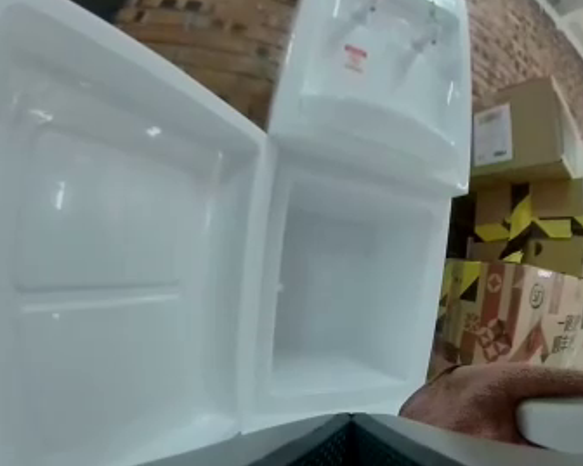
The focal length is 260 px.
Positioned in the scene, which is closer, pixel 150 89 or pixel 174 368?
pixel 150 89

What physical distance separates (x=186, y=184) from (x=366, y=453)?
0.256m

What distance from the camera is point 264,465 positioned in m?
0.057

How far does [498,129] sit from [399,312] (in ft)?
1.717

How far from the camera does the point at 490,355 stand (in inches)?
13.96

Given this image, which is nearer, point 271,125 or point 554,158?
point 271,125

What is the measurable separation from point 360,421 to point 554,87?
2.546ft

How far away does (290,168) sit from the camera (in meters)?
0.330

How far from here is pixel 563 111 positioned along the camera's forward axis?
0.395 meters

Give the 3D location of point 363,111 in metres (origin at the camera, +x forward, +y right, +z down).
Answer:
(0.287, 0.076, -0.142)

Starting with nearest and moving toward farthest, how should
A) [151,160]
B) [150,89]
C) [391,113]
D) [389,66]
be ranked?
1. [150,89]
2. [151,160]
3. [391,113]
4. [389,66]

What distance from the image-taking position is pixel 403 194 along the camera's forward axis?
1.184 feet

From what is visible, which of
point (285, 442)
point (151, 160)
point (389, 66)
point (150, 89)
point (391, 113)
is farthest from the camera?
point (389, 66)

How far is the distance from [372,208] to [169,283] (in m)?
0.310

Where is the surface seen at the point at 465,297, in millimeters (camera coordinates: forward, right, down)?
(459, 365, 128)

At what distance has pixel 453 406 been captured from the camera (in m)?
0.128

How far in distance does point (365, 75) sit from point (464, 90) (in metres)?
0.176

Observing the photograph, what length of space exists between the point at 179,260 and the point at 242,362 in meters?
0.129

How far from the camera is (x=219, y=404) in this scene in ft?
0.889

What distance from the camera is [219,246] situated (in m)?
0.282

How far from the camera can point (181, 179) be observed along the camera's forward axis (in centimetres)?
25.0

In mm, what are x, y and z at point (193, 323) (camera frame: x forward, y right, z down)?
(265, -105, 90)

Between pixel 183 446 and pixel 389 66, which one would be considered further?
pixel 389 66
